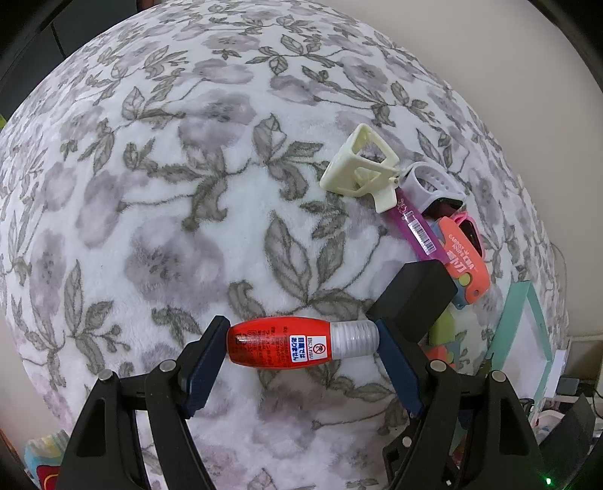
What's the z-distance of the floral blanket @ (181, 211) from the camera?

5.5 in

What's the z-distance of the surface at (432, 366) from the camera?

2.7 in

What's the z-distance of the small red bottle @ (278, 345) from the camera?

4.1 in

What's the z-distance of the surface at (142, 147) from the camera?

5.4 in

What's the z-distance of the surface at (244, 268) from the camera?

5.6 in

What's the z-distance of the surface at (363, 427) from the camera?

5.5 in

